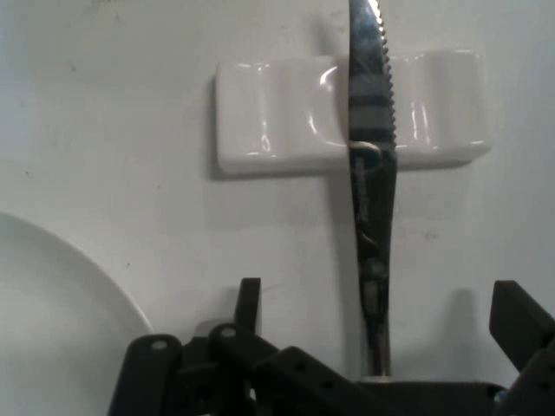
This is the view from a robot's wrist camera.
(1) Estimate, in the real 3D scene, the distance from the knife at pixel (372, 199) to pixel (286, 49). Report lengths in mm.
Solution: 72 millimeters
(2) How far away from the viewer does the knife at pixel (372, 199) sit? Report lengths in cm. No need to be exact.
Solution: 20 centimeters
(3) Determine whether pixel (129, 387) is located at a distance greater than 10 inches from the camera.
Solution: no
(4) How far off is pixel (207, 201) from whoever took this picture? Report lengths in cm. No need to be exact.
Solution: 21 centimeters
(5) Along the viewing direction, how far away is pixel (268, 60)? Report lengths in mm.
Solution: 206 millimeters
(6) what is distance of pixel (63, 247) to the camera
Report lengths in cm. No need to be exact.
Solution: 19 centimeters
